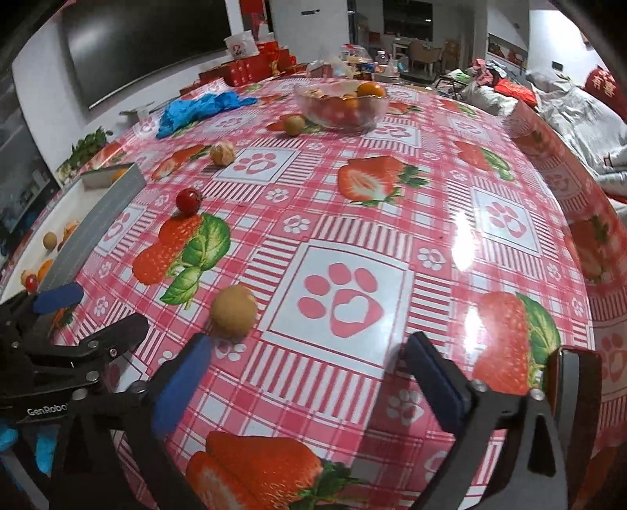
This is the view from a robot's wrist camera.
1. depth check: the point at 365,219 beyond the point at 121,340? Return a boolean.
true
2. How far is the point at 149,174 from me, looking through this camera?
26.4 cm
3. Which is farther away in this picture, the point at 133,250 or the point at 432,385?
the point at 133,250
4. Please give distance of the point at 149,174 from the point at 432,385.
37.1 cm
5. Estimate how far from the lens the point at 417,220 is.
16.6 cm
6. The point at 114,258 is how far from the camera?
17.5 cm
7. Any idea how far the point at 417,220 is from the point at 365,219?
4.1 cm
